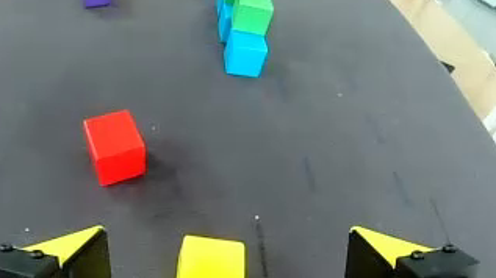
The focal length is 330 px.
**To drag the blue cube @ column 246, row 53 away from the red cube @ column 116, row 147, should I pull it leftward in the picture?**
no

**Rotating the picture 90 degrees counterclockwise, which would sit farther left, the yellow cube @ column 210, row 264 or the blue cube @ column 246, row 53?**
the blue cube

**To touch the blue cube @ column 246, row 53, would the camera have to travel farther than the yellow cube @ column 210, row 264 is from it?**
yes

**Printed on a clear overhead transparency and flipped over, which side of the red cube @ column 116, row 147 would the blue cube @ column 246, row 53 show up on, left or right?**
left

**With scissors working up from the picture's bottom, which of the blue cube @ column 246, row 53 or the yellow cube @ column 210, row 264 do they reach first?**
the yellow cube

